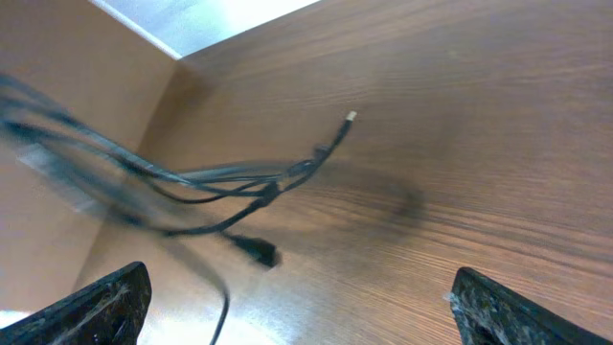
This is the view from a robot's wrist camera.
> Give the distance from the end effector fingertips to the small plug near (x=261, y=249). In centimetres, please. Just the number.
37.0
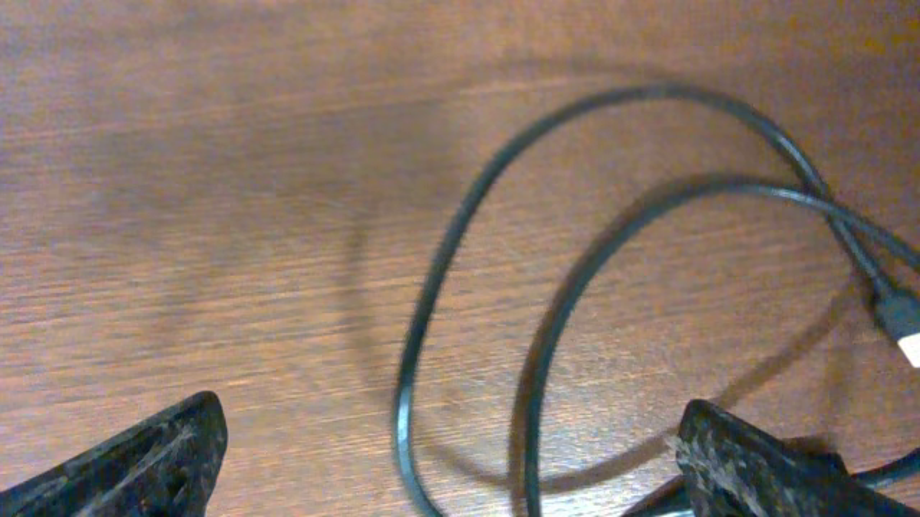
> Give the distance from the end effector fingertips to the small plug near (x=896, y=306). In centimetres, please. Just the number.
21.4
